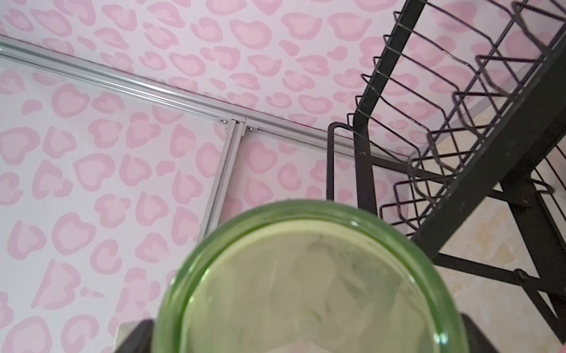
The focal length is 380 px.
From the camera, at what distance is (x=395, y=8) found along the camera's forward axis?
502 mm

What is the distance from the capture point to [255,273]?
0.085 metres

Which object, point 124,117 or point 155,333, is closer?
point 155,333

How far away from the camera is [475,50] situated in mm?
534

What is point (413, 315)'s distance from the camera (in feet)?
0.264

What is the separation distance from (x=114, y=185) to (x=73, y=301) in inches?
7.86

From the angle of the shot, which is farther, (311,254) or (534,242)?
(534,242)

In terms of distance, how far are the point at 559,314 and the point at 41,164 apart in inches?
32.78

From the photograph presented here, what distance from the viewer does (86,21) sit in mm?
680

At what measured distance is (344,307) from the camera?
83 mm

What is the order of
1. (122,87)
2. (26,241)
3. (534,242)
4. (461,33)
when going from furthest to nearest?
1. (122,87)
2. (26,241)
3. (461,33)
4. (534,242)

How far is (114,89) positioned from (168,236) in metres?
0.319

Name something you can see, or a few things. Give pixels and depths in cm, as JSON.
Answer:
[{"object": "translucent yellow-green cup", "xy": [309, 312], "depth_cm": 8.3}]

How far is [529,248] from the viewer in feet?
1.198

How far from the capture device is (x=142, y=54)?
0.732m

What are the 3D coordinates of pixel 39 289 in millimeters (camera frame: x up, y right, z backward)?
(-178, -423, -702)

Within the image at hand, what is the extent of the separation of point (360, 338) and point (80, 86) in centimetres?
87.2

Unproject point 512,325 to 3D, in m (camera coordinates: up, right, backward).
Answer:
(-0.163, 0.276, -0.464)
